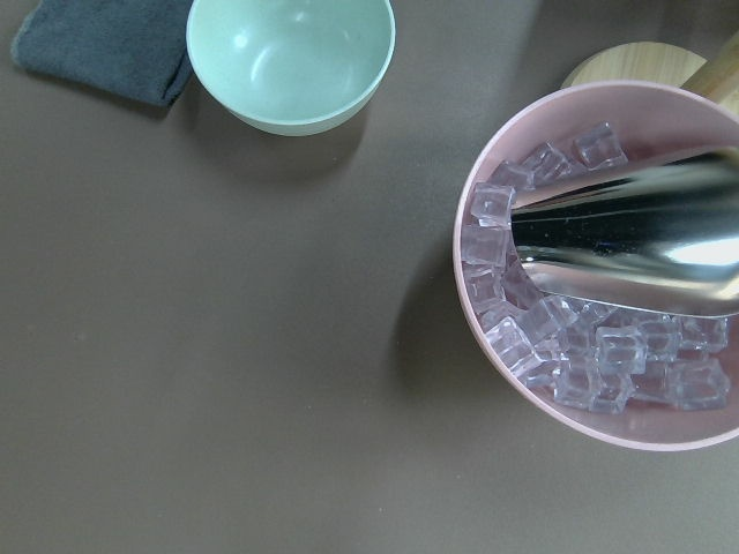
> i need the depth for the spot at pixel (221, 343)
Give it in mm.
around 357 millimeters
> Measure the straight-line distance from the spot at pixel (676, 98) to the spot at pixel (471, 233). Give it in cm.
around 13.7 centimeters
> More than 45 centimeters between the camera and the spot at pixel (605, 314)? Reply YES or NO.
NO
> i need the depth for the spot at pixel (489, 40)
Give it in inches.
around 16.2 inches
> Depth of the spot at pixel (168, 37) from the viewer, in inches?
around 15.5 inches
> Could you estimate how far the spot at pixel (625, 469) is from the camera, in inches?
around 13.6 inches
